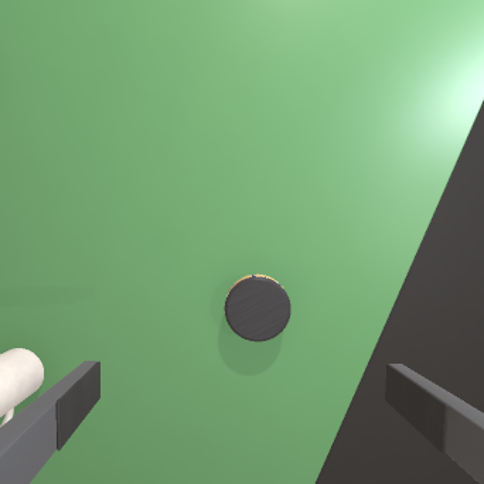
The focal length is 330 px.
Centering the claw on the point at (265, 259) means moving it 55 millimeters to the right and 31 millimeters up.
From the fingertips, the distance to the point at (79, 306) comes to 405 millimeters.
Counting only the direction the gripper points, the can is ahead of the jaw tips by 293 millimeters.
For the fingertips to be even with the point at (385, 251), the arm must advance 314 millimeters.
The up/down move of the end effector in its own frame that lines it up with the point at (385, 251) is 43 millimeters up.
